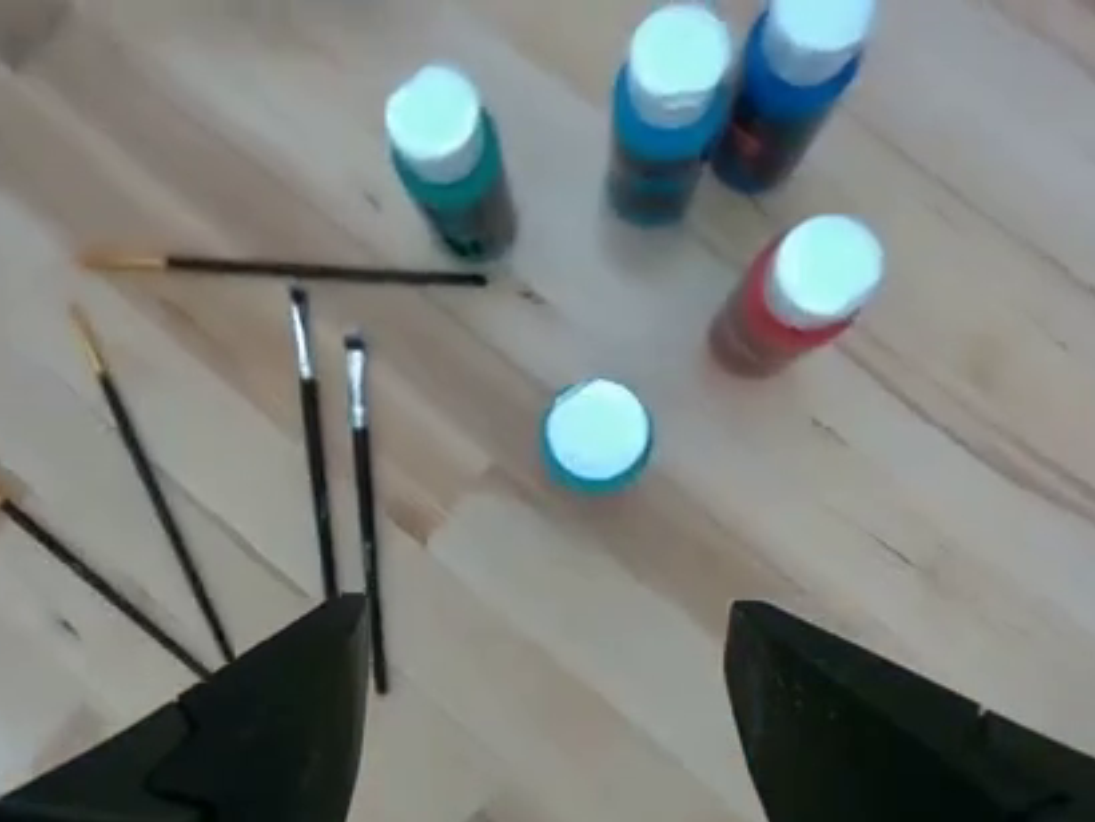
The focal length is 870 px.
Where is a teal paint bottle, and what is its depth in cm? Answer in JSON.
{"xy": [444, 134], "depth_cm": 24.0}
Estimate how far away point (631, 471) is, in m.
0.24
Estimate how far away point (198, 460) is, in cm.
35.2
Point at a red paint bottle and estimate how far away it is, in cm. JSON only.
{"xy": [799, 297], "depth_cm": 22.9}
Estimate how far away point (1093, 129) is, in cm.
31.0
